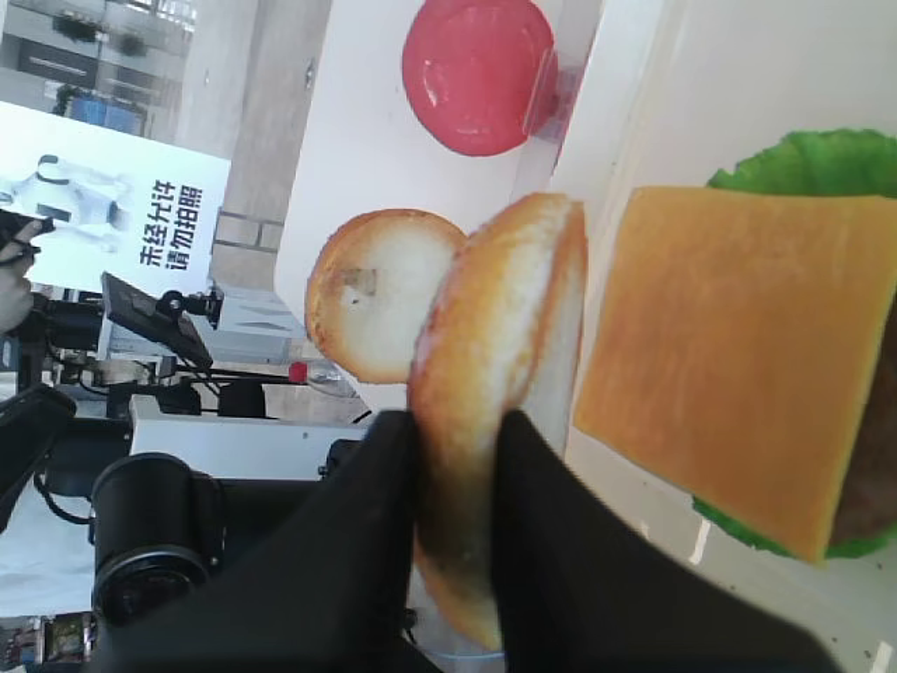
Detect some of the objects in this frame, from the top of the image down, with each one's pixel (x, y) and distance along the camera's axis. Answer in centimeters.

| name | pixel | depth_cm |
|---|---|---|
| red plastic lid | [471, 69] | 32.2 |
| green lettuce leaf | [843, 161] | 19.5 |
| white sign | [142, 212] | 278.6 |
| orange cheese slice | [735, 355] | 18.3 |

